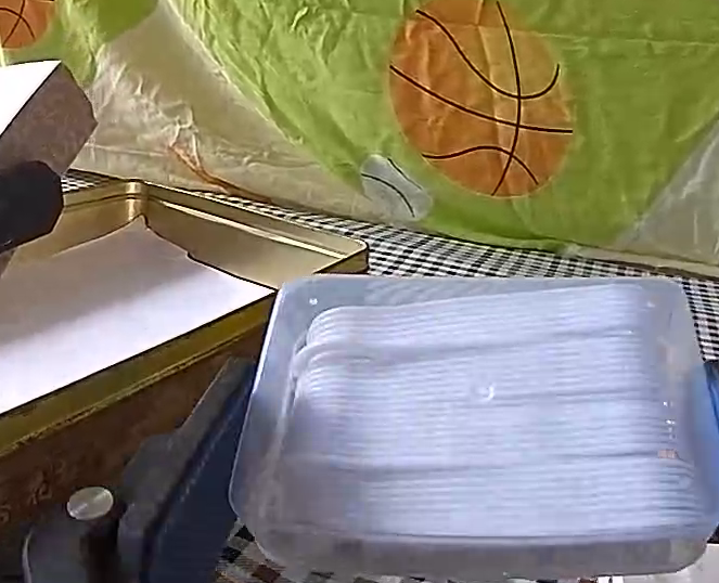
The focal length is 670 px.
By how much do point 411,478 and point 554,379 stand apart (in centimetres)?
2.9

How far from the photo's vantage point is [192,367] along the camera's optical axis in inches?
9.68

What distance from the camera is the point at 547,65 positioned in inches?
19.01

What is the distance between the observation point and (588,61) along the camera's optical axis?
1.551ft

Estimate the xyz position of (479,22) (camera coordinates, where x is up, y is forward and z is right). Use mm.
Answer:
(210, 486, 91)

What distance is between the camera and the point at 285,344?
0.125 meters

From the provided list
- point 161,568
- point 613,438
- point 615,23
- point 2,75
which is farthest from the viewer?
point 615,23

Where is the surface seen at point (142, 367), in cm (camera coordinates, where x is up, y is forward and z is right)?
(-2.8, 22.1, -7.5)

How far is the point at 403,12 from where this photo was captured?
49.9 centimetres

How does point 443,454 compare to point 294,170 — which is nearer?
point 443,454

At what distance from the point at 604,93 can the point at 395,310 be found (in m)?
0.426

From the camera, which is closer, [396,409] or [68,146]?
[396,409]

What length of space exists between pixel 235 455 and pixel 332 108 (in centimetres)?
47.7

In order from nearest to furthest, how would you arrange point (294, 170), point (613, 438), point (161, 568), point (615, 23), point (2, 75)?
point (161, 568) → point (613, 438) → point (2, 75) → point (615, 23) → point (294, 170)

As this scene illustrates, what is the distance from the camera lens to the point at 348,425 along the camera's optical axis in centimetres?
11.1

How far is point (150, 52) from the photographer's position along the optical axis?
592mm

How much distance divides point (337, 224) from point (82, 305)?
269mm

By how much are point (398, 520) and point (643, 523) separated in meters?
0.037

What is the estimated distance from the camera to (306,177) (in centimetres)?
59.9

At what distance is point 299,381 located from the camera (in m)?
0.119

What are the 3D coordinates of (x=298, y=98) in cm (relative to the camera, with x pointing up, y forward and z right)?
(16.4, 55.8, -5.5)

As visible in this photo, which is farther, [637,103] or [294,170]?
[294,170]

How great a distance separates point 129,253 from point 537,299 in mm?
358
